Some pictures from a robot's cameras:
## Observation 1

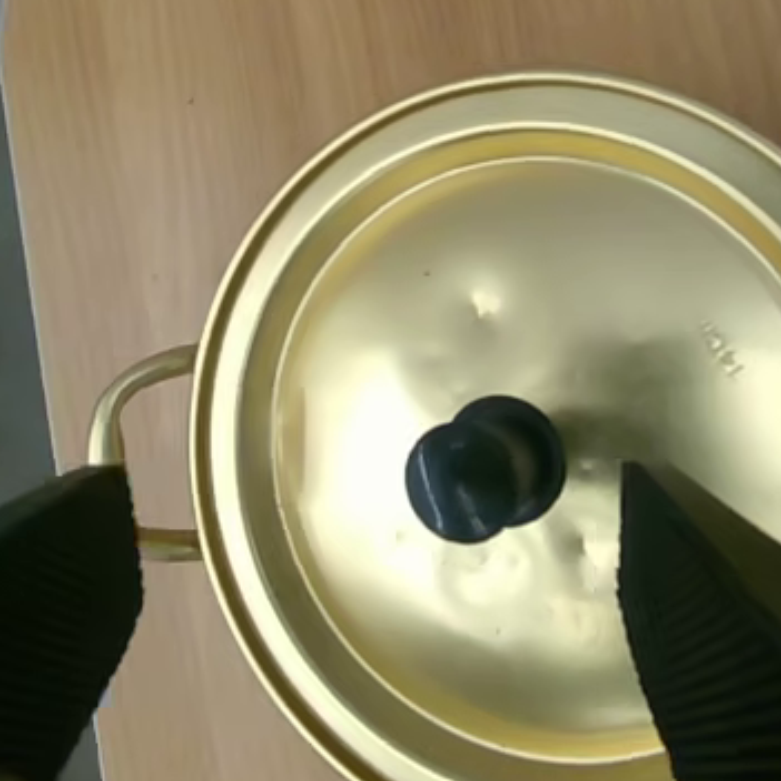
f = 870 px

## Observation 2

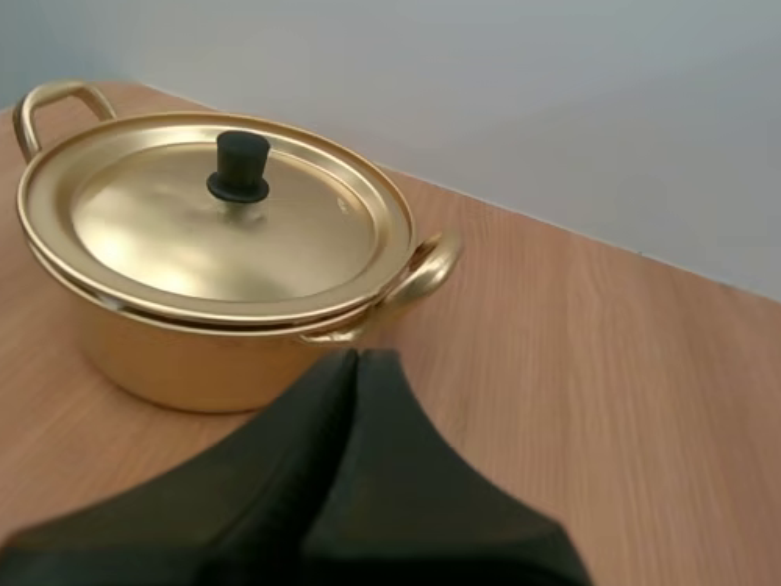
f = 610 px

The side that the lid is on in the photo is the left.
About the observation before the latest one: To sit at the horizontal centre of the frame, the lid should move left.
